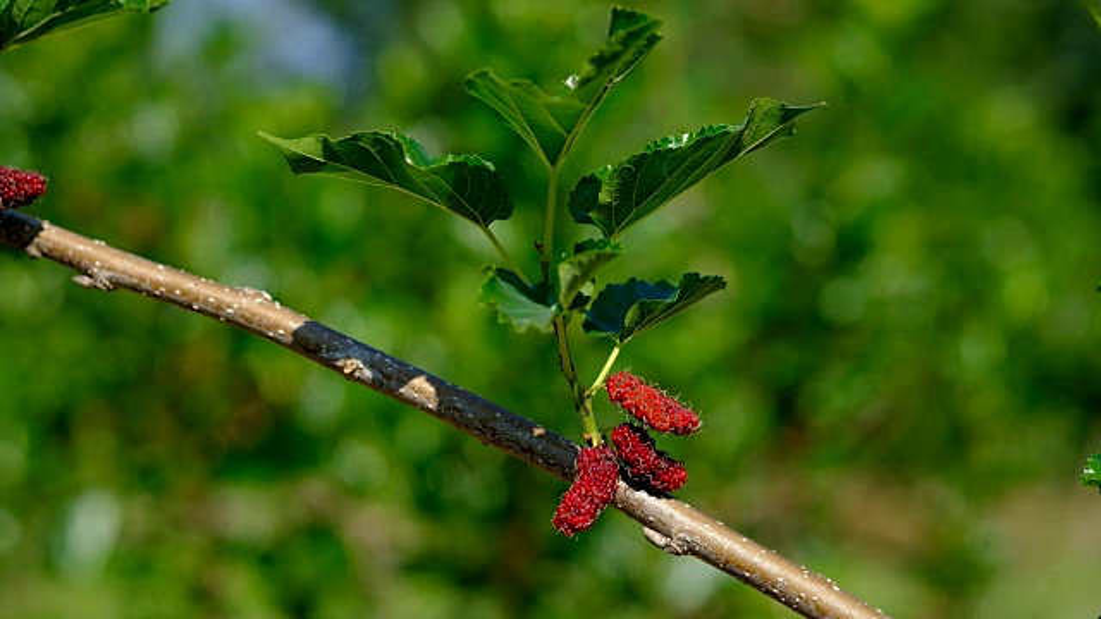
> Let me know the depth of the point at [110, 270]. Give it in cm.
41.5
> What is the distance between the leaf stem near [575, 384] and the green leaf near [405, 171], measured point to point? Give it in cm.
6.3
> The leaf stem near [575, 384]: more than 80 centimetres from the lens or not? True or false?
false
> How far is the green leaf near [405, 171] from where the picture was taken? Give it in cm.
37.1
